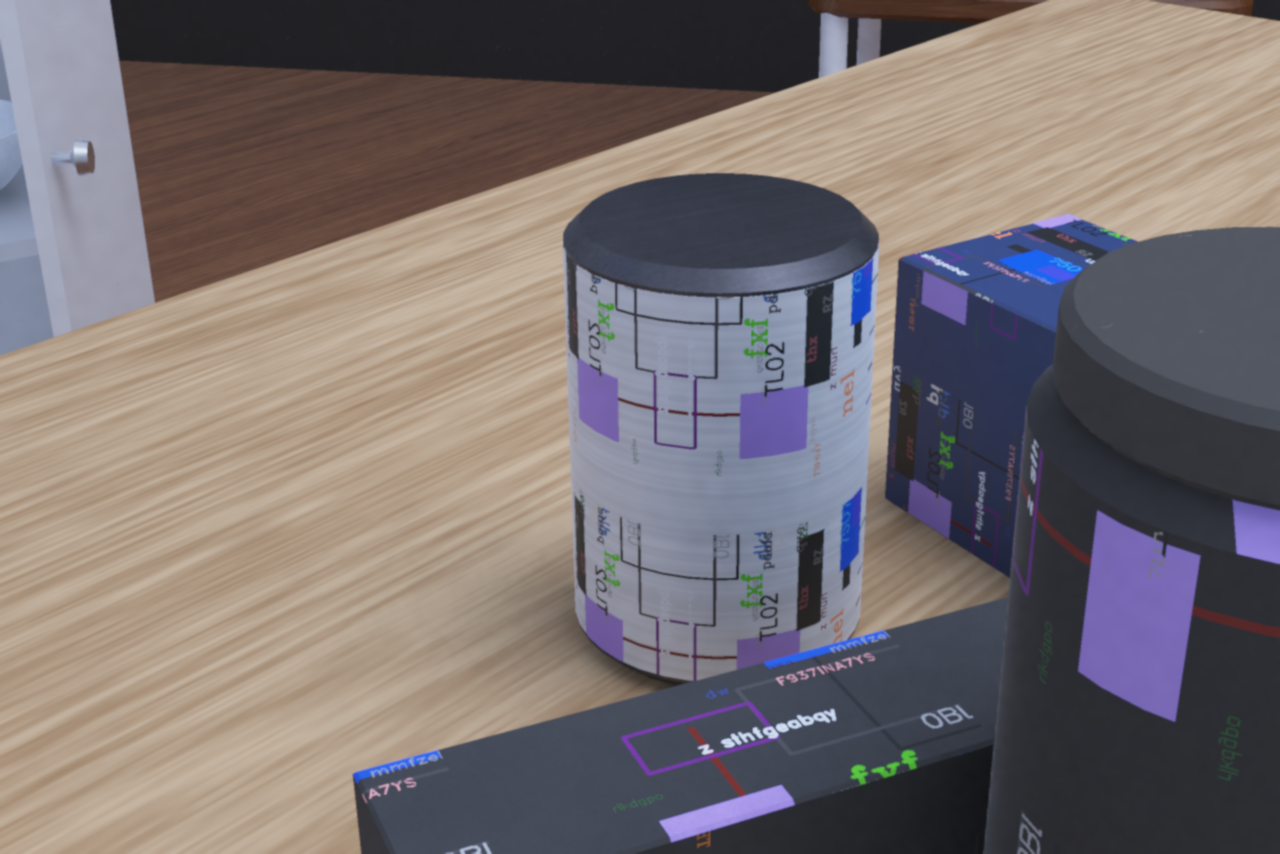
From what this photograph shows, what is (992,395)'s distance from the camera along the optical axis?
45.5cm

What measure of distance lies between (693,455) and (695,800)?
0.09 metres

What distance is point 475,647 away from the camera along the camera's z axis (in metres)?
0.44

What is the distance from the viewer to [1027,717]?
285mm

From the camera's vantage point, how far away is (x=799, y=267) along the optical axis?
1.240 ft

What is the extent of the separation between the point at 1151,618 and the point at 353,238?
0.51 meters

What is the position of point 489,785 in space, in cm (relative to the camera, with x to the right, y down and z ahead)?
(-2.9, 6.8, 33.0)

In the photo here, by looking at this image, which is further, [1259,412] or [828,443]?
[828,443]

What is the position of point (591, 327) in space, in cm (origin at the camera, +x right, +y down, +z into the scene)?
(-1.1, -2.3, 39.3)

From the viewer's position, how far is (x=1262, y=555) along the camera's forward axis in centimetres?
23.8

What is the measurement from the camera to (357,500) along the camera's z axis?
1.681ft

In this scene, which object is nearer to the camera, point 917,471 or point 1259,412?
point 1259,412

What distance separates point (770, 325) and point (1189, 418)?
5.78 inches

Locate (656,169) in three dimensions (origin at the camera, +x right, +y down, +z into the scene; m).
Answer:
(0.007, -0.117, 0.788)

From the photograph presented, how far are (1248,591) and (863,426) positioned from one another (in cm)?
17.5

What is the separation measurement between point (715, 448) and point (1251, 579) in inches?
6.51

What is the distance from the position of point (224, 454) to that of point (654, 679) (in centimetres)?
18.2

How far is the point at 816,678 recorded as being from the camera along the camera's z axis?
1.181 feet

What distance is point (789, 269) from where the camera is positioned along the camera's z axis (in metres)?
0.38

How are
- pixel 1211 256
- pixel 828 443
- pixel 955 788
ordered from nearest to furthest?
pixel 1211 256 < pixel 955 788 < pixel 828 443

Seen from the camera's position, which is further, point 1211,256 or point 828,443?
point 828,443

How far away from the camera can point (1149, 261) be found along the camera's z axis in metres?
0.28

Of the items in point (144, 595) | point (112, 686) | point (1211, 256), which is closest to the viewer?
point (1211, 256)
